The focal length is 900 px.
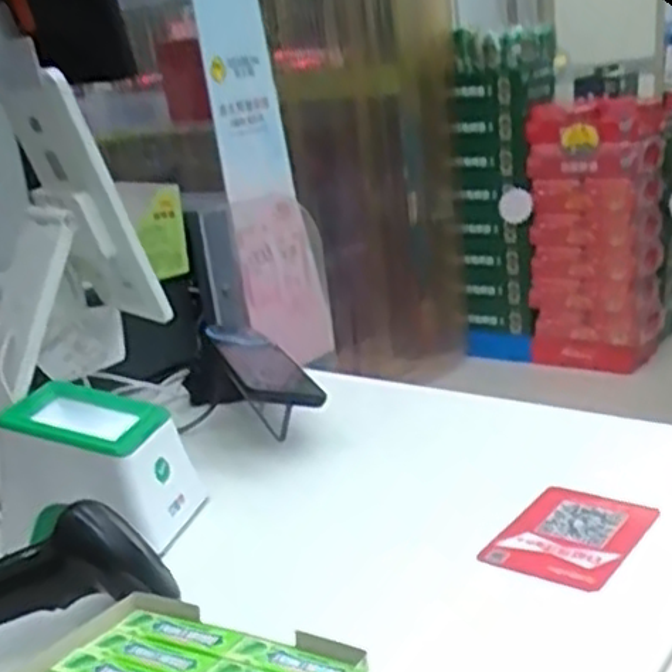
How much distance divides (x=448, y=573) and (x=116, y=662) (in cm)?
49.9

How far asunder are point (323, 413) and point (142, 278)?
0.707ft

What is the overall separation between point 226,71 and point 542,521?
0.710 meters

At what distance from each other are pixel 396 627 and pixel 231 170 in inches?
23.30

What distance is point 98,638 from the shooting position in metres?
0.508

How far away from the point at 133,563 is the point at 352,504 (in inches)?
12.83

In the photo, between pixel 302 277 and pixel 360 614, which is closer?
pixel 360 614

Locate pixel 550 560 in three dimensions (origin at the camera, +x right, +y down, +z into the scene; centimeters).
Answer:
(15.1, 15.8, 61.1)

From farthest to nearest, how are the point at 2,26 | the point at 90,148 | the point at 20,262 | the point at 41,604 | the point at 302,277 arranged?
the point at 302,277 > the point at 2,26 > the point at 20,262 > the point at 90,148 > the point at 41,604

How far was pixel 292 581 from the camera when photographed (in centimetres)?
84.9

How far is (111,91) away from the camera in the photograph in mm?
1465

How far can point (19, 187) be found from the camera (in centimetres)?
111.8

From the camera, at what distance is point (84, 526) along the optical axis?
0.605 meters

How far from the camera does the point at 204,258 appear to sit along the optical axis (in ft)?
3.670

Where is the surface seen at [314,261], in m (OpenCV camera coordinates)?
(-0.029, -0.100, 1.251)

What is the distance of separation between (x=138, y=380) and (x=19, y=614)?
0.505 metres

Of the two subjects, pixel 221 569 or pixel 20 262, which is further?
pixel 20 262

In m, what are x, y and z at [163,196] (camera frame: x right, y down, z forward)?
(-0.200, -0.160, 1.083)

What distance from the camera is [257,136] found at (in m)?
1.178

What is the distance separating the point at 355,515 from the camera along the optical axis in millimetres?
908

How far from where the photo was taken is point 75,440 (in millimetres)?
687

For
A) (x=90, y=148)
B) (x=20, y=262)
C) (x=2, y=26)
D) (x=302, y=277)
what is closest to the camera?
(x=90, y=148)
